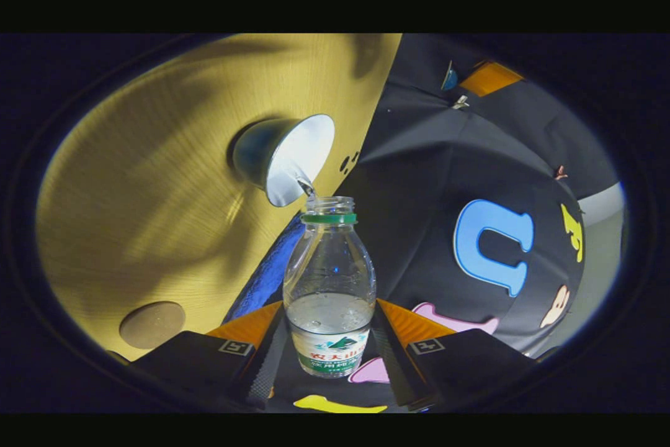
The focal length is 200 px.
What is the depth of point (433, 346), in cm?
7.2
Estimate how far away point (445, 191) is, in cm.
59.9
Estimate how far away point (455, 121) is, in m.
0.527
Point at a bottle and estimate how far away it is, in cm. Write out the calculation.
Position in the image: (330, 275)
Opposite edges: (283, 286), (375, 286)
Span in pixels = 375 - 283 = 92 px
Real span ≈ 5.8 cm
Distance from the camera = focal length × real span / span in pixels = 200 × 5.8 / 92 = 12.6 cm
